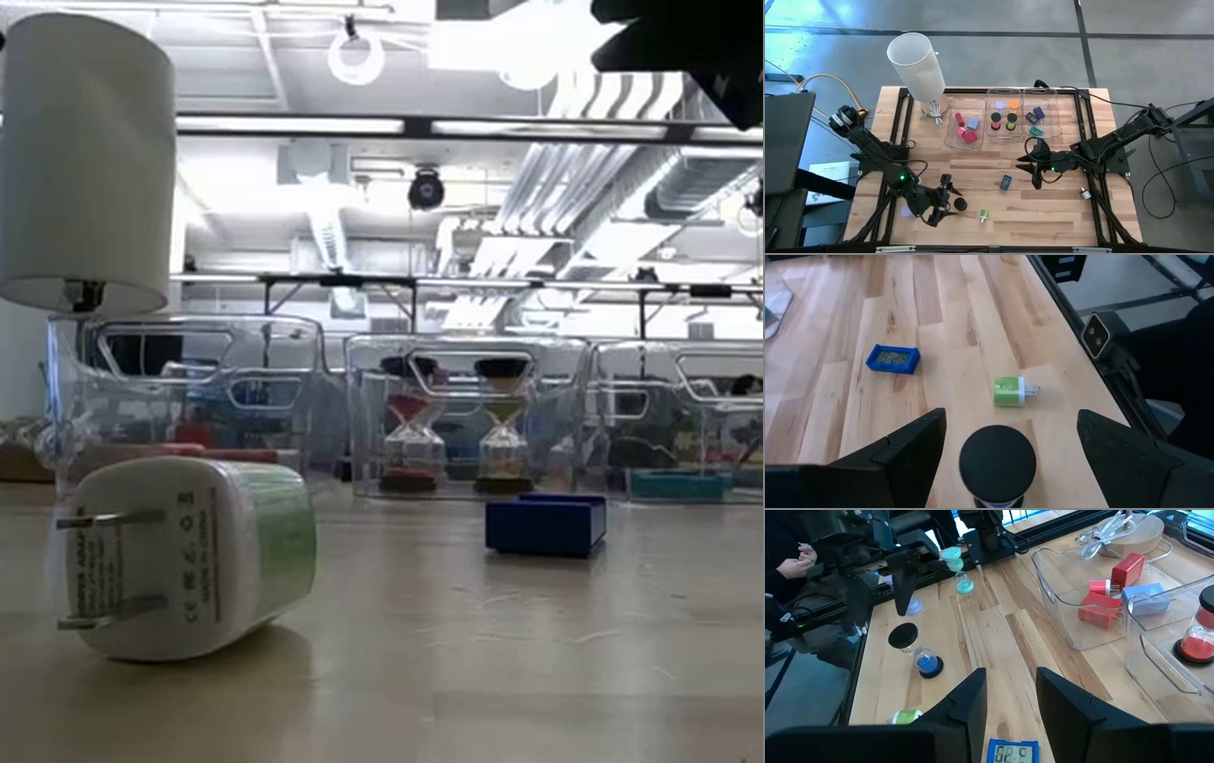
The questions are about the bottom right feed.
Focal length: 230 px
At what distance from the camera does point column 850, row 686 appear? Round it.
44 cm

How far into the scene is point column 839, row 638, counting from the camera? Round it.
113 cm

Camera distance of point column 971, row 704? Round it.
7 cm

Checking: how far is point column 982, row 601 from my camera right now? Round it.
51 cm

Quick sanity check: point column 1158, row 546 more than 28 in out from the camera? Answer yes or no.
no

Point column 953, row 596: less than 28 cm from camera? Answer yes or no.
no

